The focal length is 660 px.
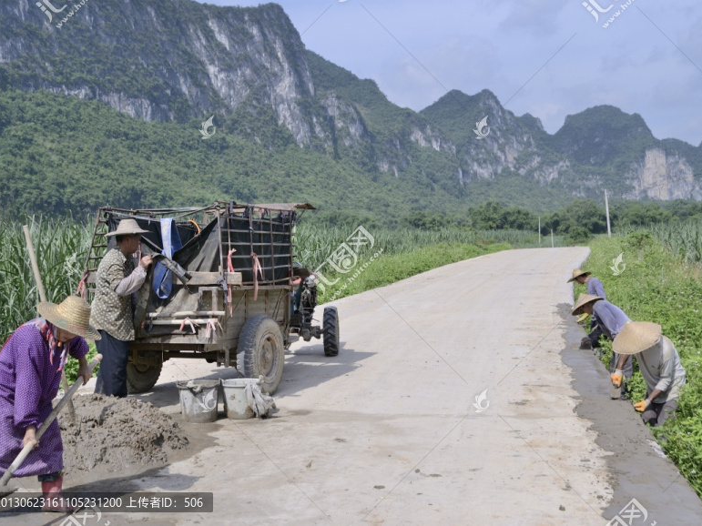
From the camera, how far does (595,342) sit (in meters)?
10.7

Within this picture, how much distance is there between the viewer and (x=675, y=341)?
9395mm

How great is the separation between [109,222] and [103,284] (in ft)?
4.33

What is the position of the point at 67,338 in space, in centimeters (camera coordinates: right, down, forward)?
(-203, 54, 471)

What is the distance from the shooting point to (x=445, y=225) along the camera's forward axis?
64.6 metres

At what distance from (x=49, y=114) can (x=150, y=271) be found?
61799mm

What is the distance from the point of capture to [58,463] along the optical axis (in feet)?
15.4

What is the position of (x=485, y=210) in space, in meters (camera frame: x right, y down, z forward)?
(15.80, -6.15, 77.56)

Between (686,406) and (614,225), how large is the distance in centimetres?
6959

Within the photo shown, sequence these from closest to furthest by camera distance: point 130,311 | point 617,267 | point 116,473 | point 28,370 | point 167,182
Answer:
point 28,370, point 116,473, point 130,311, point 617,267, point 167,182

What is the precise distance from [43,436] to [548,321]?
1127cm

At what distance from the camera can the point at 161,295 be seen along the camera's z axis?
7468mm

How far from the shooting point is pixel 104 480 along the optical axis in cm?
532

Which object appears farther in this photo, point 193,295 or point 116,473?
point 193,295

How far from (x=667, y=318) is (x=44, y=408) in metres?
9.25

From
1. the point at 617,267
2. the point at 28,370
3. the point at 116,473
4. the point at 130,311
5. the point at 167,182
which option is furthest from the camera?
the point at 167,182

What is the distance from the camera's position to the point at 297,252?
2211cm

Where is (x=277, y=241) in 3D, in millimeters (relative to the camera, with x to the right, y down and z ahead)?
(-1061, -308, 9476)

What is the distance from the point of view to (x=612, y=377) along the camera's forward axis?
291 inches

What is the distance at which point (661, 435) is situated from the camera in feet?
20.9

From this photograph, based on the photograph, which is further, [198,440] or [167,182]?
[167,182]

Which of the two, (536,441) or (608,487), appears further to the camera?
(536,441)

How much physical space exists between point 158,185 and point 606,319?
5346 cm
